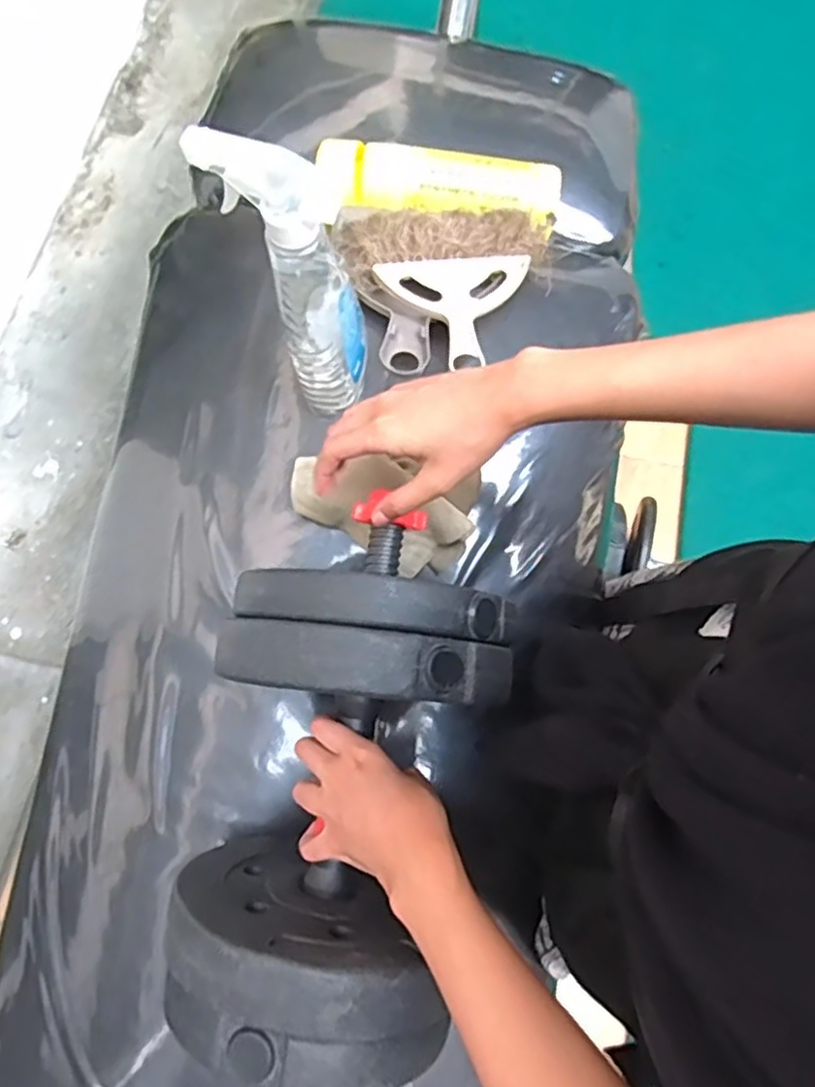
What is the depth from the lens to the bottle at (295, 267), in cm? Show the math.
Edges: (199, 126), (342, 412)
True size parallel to the image plane ≈ 22.6 cm
Size in the image = √((342 − 199)² + (412 − 126)²) = 320 px
Focal length ≈ 700 px
Distance from the camera = focal length × true size / size in the image = 700 × 22.6 / 320 = 49.4 cm
